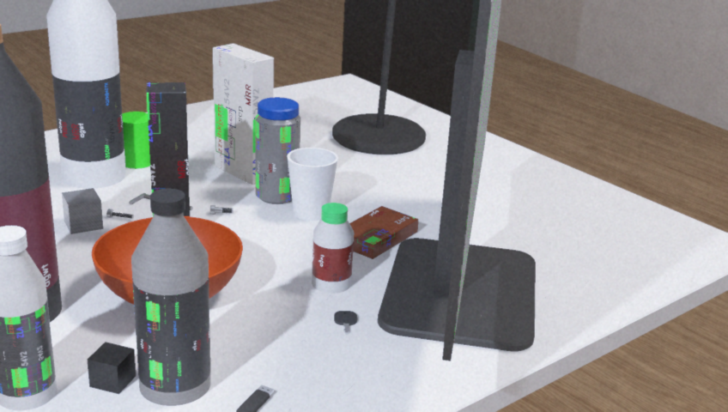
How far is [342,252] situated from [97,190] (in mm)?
426

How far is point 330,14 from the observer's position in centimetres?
610.8

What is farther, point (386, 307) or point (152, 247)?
point (386, 307)

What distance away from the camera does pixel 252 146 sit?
4.259ft

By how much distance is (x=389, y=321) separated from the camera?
996 millimetres

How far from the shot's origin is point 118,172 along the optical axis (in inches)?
51.21

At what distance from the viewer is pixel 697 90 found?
4.526 m

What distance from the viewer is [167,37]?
17.678 feet

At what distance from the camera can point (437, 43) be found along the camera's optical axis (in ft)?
9.444

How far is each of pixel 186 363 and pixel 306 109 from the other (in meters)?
0.847

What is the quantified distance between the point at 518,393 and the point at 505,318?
0.323 ft

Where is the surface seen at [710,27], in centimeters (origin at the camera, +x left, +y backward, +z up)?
(-164.5, -439.7, 84.6)

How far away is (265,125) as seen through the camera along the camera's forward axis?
1.219 metres

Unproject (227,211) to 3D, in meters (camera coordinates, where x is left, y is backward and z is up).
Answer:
(0.180, -1.228, -0.007)

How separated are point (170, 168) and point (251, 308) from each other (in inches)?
8.36

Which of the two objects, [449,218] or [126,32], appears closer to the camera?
[449,218]

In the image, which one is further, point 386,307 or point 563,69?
point 563,69
